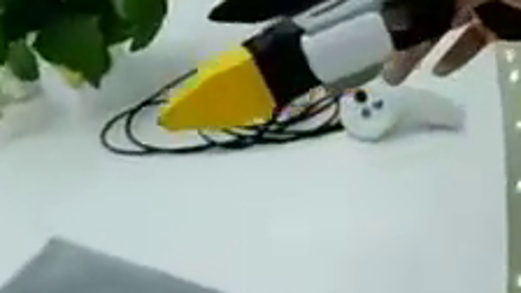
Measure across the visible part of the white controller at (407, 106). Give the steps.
Real size ≈ 12.5 cm
Opposite edges: (340, 116), (453, 100)
Size in the image = √((453 - 340)² + (116 - 100)²) = 114 px
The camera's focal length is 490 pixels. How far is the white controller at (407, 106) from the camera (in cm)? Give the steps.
Depth = focal length · real size / size in the image = 490 · 12.5 / 114 = 53.7 cm
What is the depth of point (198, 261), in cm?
38.3
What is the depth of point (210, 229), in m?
0.418
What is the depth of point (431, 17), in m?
0.167
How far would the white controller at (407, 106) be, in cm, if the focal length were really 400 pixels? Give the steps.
Depth = focal length · real size / size in the image = 400 · 12.5 / 114 = 43.9 cm
